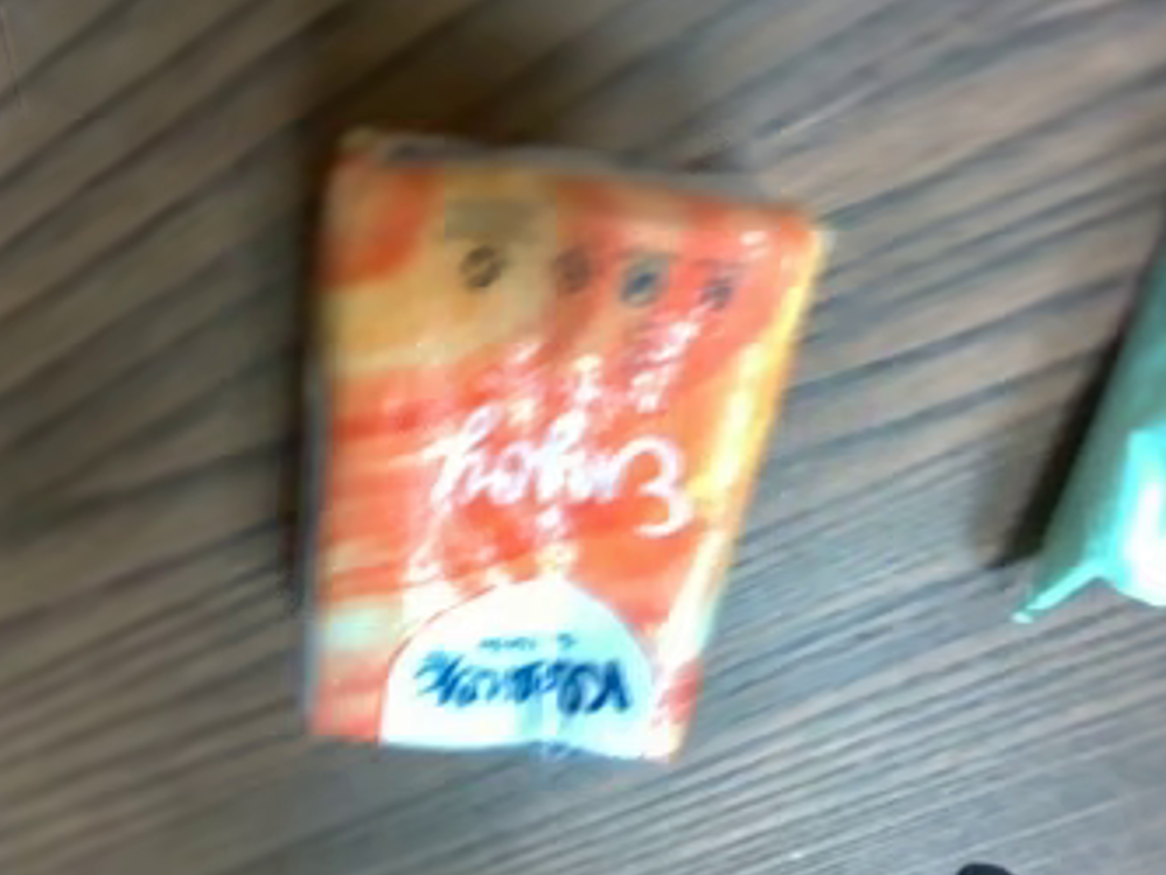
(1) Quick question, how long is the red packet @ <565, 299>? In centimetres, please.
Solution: 7.4 cm.
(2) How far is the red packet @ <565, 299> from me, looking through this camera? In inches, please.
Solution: 4.8 in.
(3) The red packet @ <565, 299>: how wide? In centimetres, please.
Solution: 5.1 cm.
